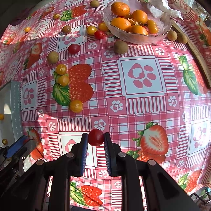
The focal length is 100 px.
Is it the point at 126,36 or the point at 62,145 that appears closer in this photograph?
the point at 126,36

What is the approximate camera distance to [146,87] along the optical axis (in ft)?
0.502

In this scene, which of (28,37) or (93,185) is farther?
(28,37)

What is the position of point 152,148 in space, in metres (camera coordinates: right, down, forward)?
(0.081, 0.070, 0.144)

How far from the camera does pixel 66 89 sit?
6.91 inches

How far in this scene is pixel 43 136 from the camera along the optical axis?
0.593ft

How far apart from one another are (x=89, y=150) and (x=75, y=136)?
3.5 cm

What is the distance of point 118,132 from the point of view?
0.513 ft

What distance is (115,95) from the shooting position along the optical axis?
0.160 meters

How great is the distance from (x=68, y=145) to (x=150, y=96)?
0.170 meters

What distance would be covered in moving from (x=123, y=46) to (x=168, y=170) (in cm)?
23.9

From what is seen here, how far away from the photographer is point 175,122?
5.52 inches

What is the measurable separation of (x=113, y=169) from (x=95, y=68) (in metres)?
0.157

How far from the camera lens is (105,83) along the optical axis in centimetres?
16.4

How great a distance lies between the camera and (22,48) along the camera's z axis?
8.70 inches

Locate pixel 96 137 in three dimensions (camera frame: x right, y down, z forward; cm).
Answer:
(-1.0, 3.8, 11.4)
